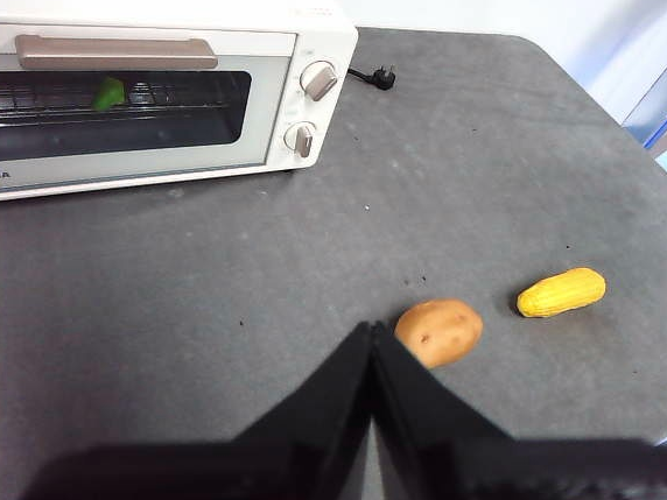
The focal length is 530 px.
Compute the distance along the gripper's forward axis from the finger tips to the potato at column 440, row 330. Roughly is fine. 32 cm.
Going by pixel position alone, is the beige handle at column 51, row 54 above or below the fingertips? Above.
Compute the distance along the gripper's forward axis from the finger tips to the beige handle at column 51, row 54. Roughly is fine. 27 cm.
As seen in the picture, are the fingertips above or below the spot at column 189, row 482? Above.
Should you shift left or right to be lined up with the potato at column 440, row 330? Right.
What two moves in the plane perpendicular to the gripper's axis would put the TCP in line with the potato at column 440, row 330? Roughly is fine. Right by 6 cm; down by 19 cm.
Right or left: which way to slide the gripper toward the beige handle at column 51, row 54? Left.
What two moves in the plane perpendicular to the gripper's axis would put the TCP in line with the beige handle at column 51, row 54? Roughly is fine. Left by 22 cm; up by 6 cm.
